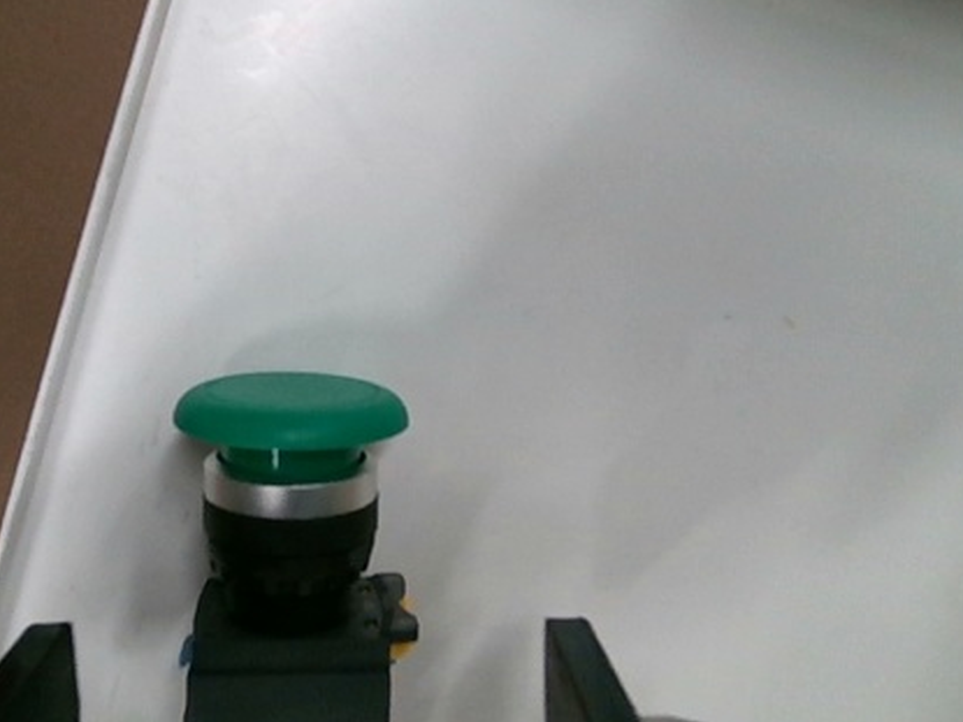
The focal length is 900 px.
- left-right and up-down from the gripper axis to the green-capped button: Left by 0.3 cm, up by 4.6 cm.
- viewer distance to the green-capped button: 13.8 cm.
